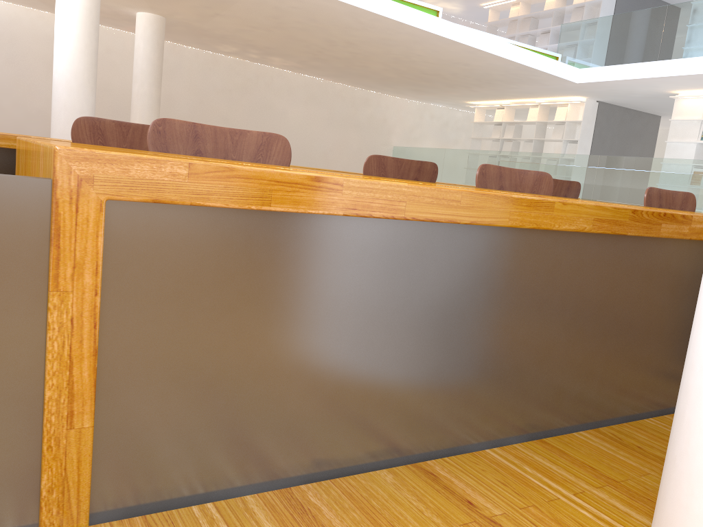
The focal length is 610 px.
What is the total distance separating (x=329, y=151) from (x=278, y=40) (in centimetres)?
337

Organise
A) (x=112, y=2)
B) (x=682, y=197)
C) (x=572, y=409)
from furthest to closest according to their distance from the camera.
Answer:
(x=112, y=2), (x=682, y=197), (x=572, y=409)

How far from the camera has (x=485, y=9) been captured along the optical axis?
13.1 metres

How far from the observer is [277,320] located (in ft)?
2.49

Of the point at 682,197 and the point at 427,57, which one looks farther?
the point at 427,57

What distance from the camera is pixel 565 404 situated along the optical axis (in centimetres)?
109

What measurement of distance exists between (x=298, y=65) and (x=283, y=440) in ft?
37.8

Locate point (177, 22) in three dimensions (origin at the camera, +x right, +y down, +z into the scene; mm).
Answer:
(-2716, -3755, 9500)

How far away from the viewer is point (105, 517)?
2.27 feet

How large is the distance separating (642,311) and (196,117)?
440 inches

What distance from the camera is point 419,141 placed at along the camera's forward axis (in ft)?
46.3

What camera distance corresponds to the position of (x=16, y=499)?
25.2 inches

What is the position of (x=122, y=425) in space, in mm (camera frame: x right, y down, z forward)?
(-257, 182, 683)

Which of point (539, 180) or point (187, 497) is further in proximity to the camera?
point (539, 180)

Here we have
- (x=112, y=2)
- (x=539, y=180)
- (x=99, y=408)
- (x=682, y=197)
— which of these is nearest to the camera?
(x=99, y=408)

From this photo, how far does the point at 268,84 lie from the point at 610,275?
459 inches

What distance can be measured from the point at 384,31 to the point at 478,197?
27.1 ft

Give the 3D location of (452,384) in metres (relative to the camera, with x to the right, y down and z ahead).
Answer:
(0.16, 0.19, 0.94)

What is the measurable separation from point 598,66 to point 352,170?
564cm

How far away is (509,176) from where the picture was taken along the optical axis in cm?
221

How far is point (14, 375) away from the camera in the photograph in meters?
0.62

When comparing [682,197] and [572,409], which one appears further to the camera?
[682,197]

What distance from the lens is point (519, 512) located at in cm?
80
